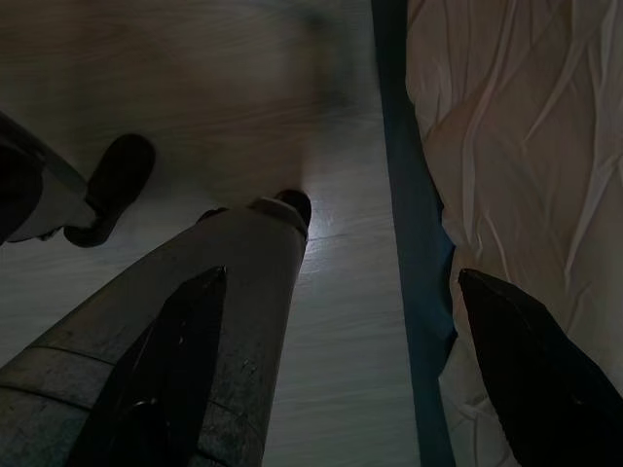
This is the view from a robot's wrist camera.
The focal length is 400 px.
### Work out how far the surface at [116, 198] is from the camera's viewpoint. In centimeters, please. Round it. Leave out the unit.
57

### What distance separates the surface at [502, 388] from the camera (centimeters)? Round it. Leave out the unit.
9

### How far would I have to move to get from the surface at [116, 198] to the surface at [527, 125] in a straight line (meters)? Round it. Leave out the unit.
0.54

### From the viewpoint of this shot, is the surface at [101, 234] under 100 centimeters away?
yes

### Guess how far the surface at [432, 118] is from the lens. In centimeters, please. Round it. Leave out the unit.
35

